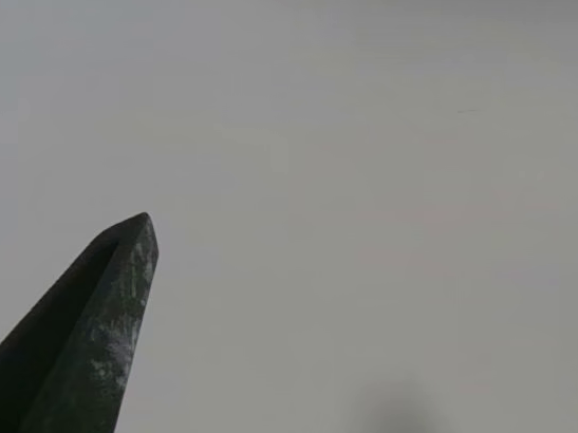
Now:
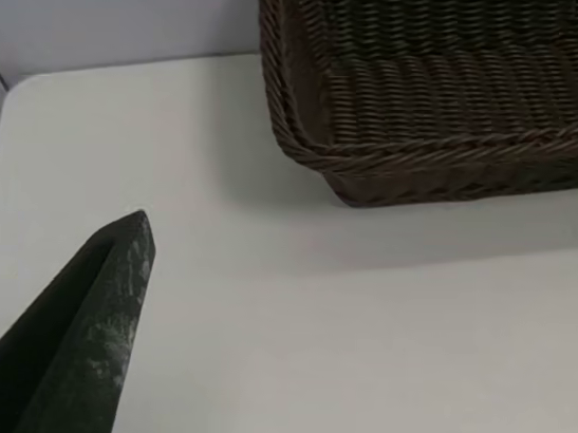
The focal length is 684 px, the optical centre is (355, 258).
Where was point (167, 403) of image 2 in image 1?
[184, 51]
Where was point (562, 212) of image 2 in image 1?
out of view
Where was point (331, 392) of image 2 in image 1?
[376, 57]
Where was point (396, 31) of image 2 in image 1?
out of view
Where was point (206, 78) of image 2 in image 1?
out of view
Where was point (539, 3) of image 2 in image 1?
out of view
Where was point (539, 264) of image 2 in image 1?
out of view
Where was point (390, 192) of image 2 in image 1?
out of view
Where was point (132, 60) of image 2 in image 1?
out of view
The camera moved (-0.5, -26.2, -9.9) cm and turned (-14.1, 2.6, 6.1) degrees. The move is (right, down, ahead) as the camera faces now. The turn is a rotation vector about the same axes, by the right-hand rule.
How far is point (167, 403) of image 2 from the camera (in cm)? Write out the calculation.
Same point in image 1: (184, 51)
Lens distortion: small
Without the rotation = (184, 51) rotated by (14.1, -2.6, -6.1) degrees = (96, -131)
Disparity in y = -131 − 403 = -534 px
Pixels from centre = -131 − 258 = -389 px
Depth = (focal length × move down − pixels from centre × move ahead) / disparity = (684 × (-26.2) − (-389) × (-9.9)) / (-534) = (-17920.8 − 3851.1) / (-534) = -21771.9 / (-534) = 40.8 cm
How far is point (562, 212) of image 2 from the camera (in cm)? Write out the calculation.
Same point in image 1: out of view, so can't triangulate
Depth ≈ 46.9 cm
